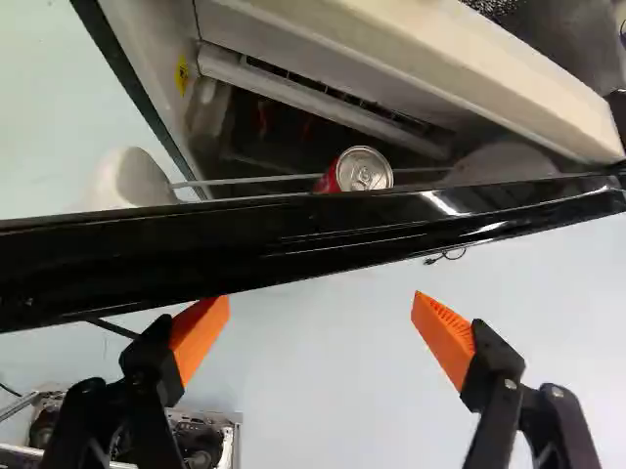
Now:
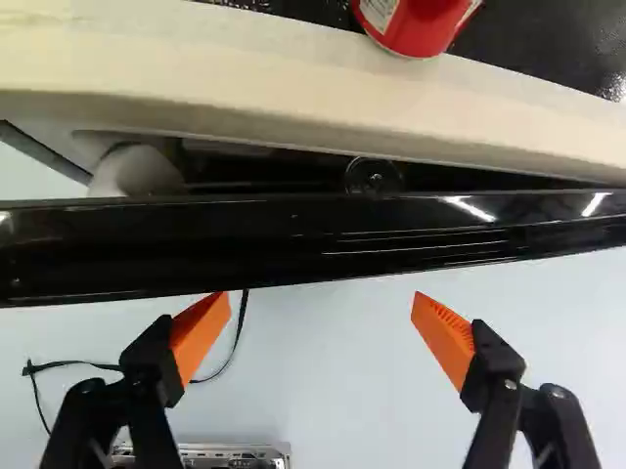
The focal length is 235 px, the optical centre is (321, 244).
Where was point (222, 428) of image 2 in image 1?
hidden
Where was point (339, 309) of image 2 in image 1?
[312, 291]
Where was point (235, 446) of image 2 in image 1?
[184, 408]
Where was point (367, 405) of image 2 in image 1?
[323, 387]
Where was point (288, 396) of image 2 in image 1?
[247, 367]
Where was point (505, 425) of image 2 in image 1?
on the gripper
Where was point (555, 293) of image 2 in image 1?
[511, 309]
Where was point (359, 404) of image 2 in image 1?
[316, 385]
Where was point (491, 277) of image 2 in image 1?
[457, 285]
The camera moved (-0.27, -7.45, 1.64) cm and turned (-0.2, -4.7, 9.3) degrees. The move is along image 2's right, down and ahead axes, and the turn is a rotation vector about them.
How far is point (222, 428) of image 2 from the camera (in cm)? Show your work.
In image 1: hidden, so can't triangulate
Depth by eye ≈ 76.6 cm
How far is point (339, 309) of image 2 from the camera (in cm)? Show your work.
In image 1: (312, 291)
Lens distortion: small
Without the rotation = (312, 291) rotated by (0.2, 4.7, -9.3) degrees = (339, 289)
Parallax in y = 289 − 309 = -20 px
Pixels from centre = 289 − 244 = 45 px
Depth = (focal length × move down − pixels from centre × move ahead) ÷ parallax = (235 × (-7.45) − 45 × 1.64) ÷ (-20) = (-1750.75 − 73.8) ÷ (-20) = -1824.55 ÷ (-20) = 91.2 cm
